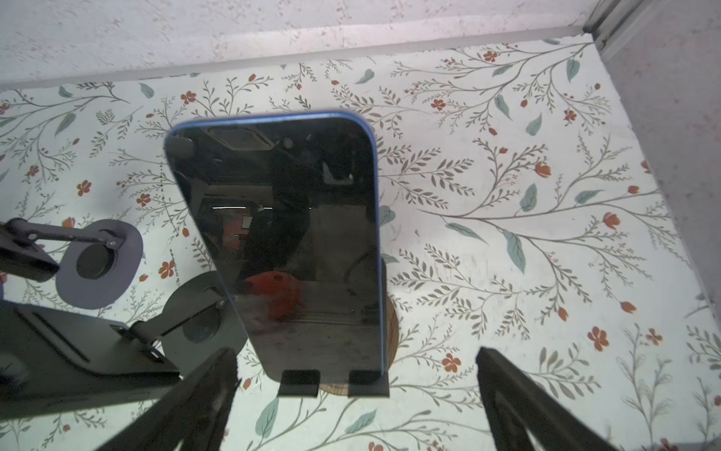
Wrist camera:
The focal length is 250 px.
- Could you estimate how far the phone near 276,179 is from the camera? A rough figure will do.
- The camera is 0.09 metres from the phone near 276,179.
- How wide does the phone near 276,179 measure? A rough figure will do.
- roughly 0.07 metres
